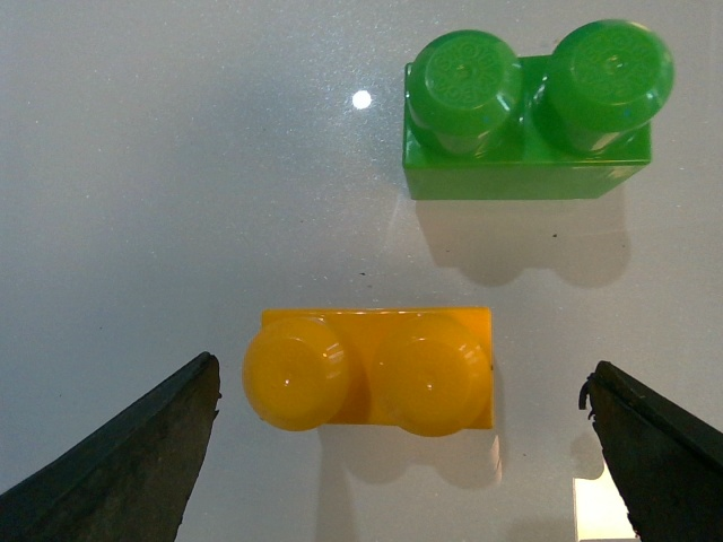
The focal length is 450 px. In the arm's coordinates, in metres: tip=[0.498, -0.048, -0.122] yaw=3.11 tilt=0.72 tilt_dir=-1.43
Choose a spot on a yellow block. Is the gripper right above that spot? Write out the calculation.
Yellow block: pixel (410, 369)
Where the gripper would land: (399, 372)
Offset right in the picture ≈ 0.002 m
Offset up in the picture ≈ 0.001 m
Picture right, in the arm's axes = (cos(yaw), sin(yaw)) = (cos(3.11), sin(3.11)) = (-1.000, 0.032)
Picture up, in the arm's axes = (-sin(yaw), cos(yaw)) = (-0.032, -1.000)
Move = offset right × picture right + offset up × picture up = 0.002 × (-1.000, 0.032) + 0.001 × (-0.032, -1.000) = (-0.002, -0.001) m
Goal = tip + move = (0.498, -0.048) + (-0.002, -0.001) = (0.496, -0.049) m
Distance to move = √((-0.002)² + (-0.001)²) = 0.002 m
Lined up (within 0.02 m)? 0.002 < 0.02, so yes
